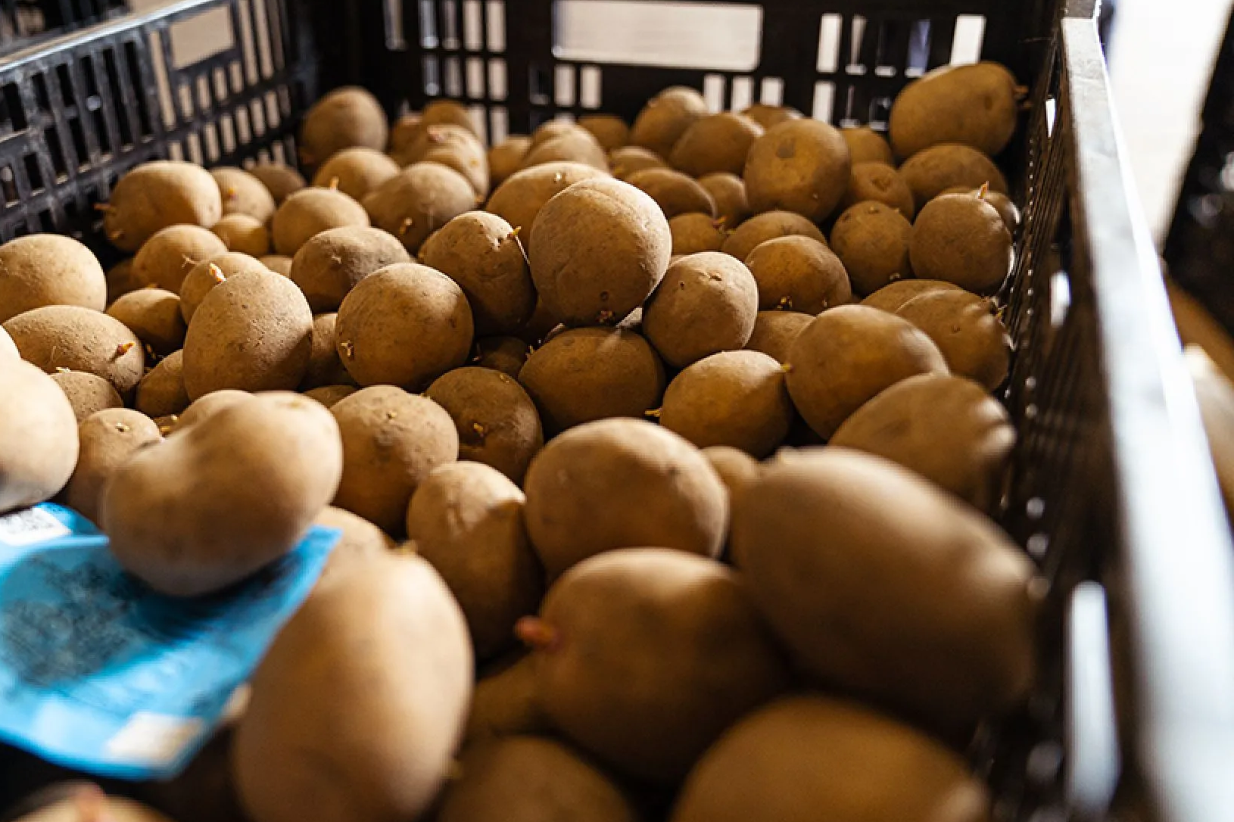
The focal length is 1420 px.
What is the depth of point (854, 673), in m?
0.34
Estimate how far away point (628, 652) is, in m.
0.36
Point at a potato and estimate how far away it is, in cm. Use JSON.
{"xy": [889, 586], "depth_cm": 32.7}
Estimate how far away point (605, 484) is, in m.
0.40
